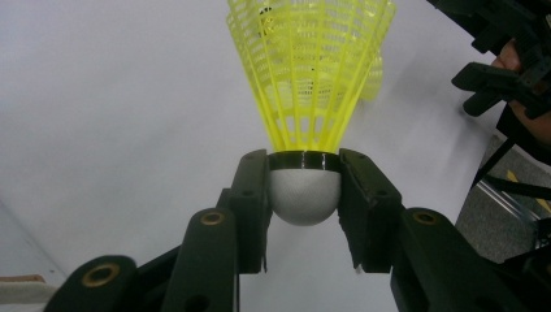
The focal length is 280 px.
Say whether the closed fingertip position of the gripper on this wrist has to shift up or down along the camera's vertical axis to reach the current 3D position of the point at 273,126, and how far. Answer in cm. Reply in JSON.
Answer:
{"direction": "up", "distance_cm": 1.8}

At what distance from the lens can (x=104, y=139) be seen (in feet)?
0.699

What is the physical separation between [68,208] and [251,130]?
0.482 ft

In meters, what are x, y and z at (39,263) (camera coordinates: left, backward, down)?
(0.143, -0.169, 0.065)

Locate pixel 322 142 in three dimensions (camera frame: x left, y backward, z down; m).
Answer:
(-0.015, -0.093, -0.005)

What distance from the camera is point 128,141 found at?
21.8 cm

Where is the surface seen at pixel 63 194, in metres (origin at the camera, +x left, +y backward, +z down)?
(0.144, -0.189, 0.026)

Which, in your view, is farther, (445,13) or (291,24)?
(445,13)

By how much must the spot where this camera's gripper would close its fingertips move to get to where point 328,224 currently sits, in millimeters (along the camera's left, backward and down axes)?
(-34, -122, 49)

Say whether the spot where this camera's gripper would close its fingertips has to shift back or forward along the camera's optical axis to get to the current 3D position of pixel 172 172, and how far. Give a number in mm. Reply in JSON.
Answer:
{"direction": "forward", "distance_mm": 104}

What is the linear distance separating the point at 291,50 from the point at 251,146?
6.36 inches

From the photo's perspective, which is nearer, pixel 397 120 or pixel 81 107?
pixel 81 107

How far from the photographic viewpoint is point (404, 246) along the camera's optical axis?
68 millimetres

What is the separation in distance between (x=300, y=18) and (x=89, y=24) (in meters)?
0.255

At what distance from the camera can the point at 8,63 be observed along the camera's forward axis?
0.217 m

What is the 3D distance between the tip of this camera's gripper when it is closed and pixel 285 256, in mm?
122

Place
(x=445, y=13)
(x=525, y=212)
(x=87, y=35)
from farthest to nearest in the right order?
(x=525, y=212)
(x=445, y=13)
(x=87, y=35)

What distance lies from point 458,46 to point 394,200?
0.453 m

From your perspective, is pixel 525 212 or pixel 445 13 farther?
pixel 525 212

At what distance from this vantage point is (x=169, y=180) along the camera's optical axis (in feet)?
0.703

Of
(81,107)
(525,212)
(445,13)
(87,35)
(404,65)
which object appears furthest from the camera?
(525,212)

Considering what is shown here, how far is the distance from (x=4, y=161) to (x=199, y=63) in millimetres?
166

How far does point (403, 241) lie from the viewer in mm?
69

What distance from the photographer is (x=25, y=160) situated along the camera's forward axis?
0.629 feet

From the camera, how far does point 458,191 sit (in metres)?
0.291

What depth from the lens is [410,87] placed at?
344 millimetres

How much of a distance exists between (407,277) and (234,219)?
0.046 meters
